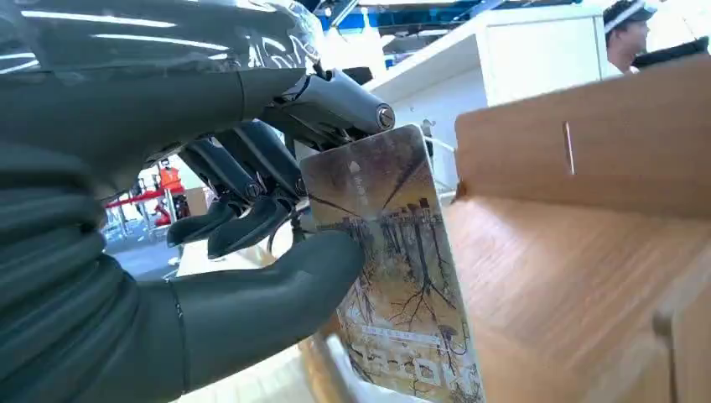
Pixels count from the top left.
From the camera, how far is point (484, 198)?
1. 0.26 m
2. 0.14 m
1
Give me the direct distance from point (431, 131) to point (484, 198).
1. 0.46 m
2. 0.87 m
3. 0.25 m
1
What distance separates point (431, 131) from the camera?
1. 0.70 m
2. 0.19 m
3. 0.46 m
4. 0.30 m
1
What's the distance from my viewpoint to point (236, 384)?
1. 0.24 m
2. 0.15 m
1
